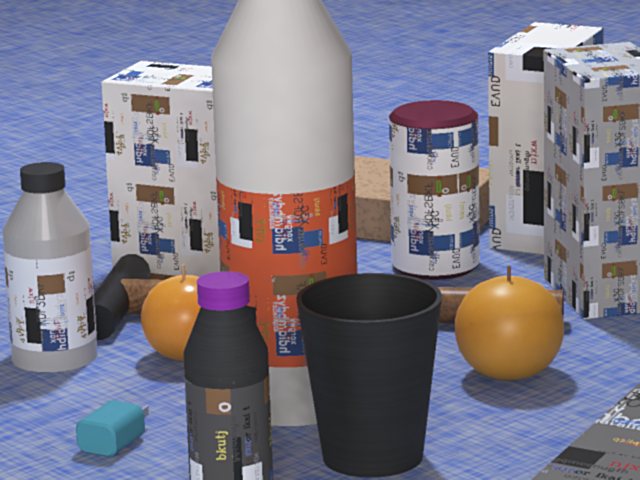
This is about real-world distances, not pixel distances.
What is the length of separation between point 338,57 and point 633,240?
0.318m

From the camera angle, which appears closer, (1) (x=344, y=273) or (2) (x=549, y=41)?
(1) (x=344, y=273)

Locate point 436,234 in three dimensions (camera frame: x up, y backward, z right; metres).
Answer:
(0.004, -1.830, 0.086)

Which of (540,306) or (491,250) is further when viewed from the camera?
(491,250)

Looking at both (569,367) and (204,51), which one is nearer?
(569,367)

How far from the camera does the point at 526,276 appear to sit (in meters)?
1.847

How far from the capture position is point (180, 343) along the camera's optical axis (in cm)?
167.6

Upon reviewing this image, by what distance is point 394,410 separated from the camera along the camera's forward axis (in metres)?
1.490

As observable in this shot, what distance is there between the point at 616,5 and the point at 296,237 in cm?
119.4

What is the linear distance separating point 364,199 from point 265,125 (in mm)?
411

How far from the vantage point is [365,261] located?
189.0 centimetres

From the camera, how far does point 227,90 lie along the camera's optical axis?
5.031ft

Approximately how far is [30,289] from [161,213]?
0.186 meters

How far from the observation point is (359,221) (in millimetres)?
1937

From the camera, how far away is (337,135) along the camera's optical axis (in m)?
1.543

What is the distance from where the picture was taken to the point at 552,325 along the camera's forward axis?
1625 millimetres

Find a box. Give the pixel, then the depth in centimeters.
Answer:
(593, 177), 172.4 centimeters

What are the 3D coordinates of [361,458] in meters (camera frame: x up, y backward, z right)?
(-0.132, -1.502, 0.025)
